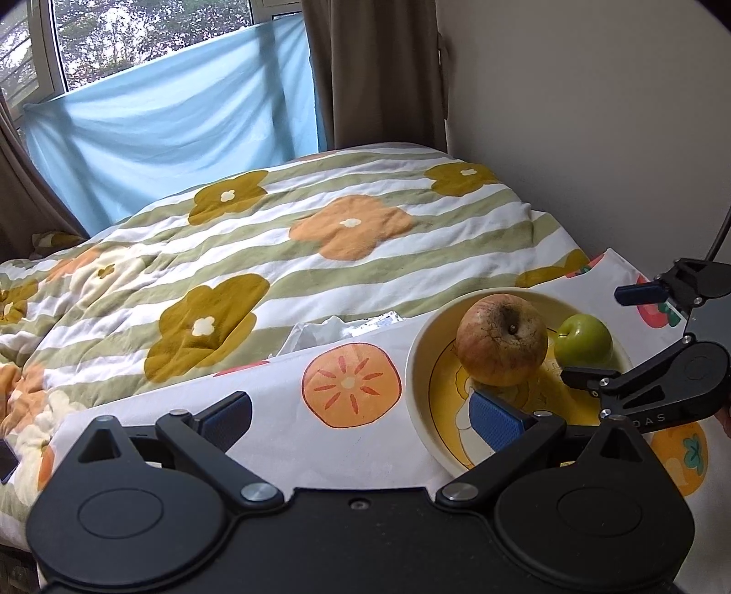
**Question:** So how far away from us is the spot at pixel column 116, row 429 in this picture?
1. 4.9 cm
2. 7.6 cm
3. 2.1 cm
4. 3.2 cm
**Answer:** 2

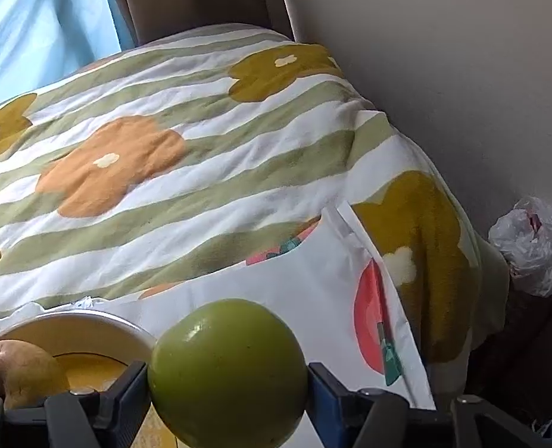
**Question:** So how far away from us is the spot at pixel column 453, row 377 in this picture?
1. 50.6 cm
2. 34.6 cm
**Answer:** 1

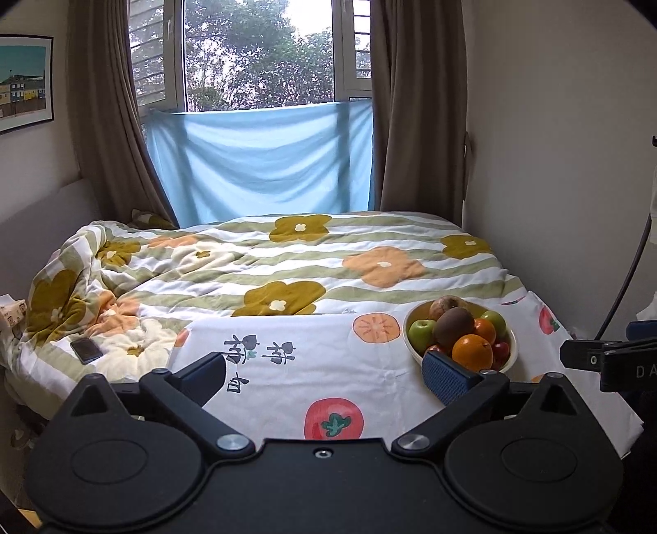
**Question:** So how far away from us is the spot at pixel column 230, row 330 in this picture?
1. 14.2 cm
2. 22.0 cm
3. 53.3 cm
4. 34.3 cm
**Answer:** 3

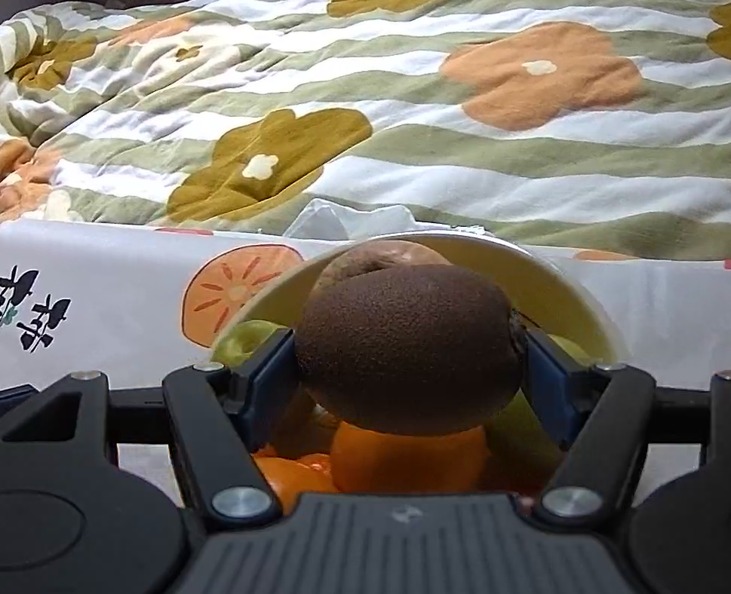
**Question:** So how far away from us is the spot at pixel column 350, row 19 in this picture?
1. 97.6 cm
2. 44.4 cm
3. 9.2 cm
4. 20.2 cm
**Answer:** 1

